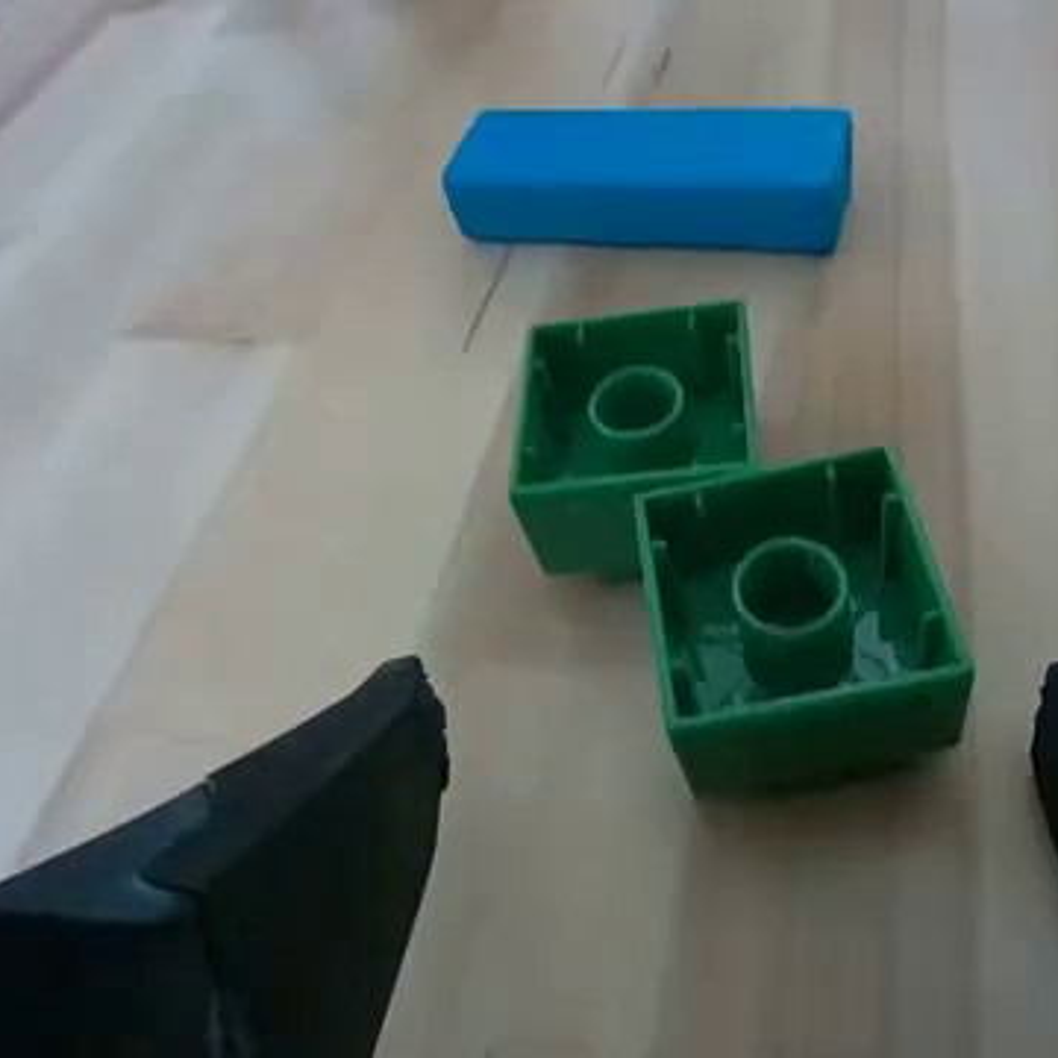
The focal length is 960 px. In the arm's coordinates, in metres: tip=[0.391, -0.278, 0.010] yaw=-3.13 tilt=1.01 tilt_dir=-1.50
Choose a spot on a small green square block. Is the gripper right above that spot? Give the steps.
Small green square block: at (815, 671)
Going straight down, the gripper lands at: (746, 704)
Error right in the picture: about 0.008 m
Error up in the picture: about 0.001 m
Picture right, in the arm's axes = (cos(yaw), sin(yaw)) = (cos(-3.13), sin(-3.13)) = (-1.000, -0.012)
Picture up, in the arm's axes = (-sin(yaw), cos(yaw)) = (0.012, -1.000)
Move = error right * picture right + error up * picture up = 0.008 * (-1.000, -0.012) + 0.001 * (0.012, -1.000) = (-0.008, -0.001) m
New position = tip + move = (0.391, -0.278) + (-0.008, -0.001) = (0.383, -0.279) m
Length of the move = sqrt((-0.008)^2 + (-0.001)^2) = 0.008 m
Lined up (within 0.02 m)? 0.008 < 0.02, so yes
